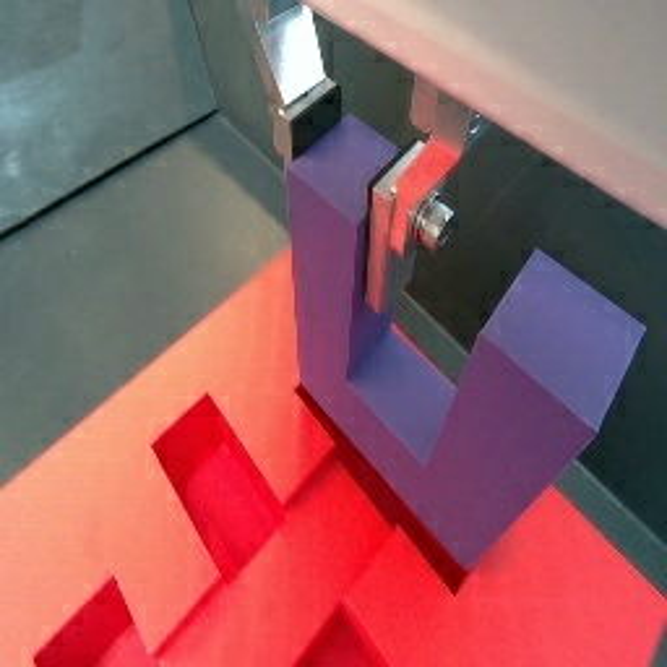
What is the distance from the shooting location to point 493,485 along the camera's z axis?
0.134 metres

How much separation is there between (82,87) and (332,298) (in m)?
0.349

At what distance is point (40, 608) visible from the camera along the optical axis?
16.6 centimetres

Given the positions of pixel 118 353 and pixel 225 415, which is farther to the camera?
pixel 118 353

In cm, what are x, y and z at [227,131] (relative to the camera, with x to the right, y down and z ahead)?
(-10.0, -15.4, 41.3)

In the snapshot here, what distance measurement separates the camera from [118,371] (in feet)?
0.923

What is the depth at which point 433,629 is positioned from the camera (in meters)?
0.162

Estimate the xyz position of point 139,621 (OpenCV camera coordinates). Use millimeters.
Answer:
(-76, 88, 164)

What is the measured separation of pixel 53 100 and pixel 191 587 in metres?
0.353

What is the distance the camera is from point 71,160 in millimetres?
363

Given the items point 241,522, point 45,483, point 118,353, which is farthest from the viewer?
point 118,353

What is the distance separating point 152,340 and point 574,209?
0.277m

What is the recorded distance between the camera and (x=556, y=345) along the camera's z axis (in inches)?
4.05

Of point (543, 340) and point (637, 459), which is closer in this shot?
point (543, 340)

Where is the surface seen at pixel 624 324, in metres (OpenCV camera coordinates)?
(0.078, -0.002, 0.106)

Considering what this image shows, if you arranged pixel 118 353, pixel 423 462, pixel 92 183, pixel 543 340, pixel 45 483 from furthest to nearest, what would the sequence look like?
pixel 92 183 → pixel 118 353 → pixel 45 483 → pixel 423 462 → pixel 543 340

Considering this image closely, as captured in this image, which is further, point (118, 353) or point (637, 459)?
point (118, 353)

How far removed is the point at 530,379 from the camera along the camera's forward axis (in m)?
0.101

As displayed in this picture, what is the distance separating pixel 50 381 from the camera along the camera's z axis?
0.909ft

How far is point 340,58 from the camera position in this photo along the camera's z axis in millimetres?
300

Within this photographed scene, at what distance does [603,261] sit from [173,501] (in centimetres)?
23.7

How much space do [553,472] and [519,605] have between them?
7.9cm

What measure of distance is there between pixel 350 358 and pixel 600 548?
127mm
